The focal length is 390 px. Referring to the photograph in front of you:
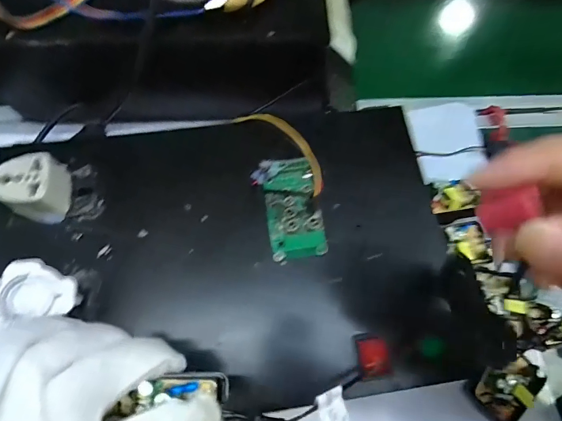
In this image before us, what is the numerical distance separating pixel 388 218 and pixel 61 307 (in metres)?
0.303

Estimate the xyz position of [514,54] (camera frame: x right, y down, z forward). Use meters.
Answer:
(0.389, -0.259, 0.634)

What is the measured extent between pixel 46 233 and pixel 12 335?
151 mm

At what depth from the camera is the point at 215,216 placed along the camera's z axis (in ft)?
1.562

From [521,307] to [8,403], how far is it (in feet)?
1.109

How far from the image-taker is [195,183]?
1.530 ft

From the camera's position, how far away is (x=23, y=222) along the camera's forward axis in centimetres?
29.6

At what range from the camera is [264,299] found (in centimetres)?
47.6

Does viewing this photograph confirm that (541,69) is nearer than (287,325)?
No

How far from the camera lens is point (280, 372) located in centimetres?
45.9

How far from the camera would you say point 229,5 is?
29.3 cm

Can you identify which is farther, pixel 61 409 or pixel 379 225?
pixel 379 225

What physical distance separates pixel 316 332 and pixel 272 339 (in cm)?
5.4

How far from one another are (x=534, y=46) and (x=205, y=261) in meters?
0.610

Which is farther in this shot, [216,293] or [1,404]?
[216,293]

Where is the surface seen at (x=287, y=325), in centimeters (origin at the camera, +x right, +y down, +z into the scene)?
(0.8, 13.9, 46.9)

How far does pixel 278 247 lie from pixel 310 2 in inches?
8.05

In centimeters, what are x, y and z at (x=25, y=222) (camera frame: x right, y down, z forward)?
(-19.2, 0.9, 29.6)

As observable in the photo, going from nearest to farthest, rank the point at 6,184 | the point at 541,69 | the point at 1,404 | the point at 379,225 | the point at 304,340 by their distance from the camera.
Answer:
the point at 1,404 < the point at 6,184 < the point at 379,225 < the point at 304,340 < the point at 541,69

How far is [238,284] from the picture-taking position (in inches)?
18.82

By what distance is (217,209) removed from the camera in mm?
475

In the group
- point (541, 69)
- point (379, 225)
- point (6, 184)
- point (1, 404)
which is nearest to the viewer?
point (1, 404)

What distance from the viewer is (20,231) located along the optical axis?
296 mm
